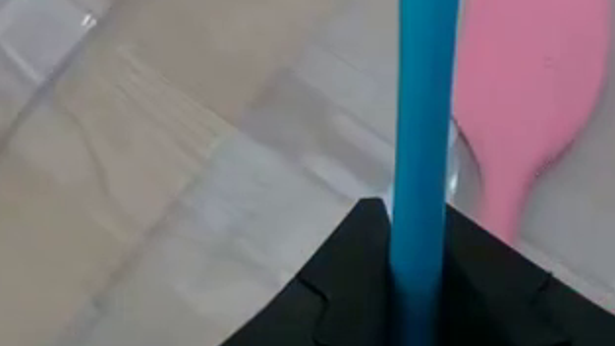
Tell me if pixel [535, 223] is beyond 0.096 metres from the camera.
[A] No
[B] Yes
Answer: B
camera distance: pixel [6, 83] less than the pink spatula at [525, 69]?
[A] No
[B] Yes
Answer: A
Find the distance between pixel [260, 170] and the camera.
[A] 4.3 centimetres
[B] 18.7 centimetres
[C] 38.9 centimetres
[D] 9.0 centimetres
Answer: B
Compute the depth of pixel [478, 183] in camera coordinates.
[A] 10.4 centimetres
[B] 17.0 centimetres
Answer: B
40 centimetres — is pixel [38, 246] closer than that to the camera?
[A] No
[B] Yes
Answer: B
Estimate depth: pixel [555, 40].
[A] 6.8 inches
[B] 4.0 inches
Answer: A
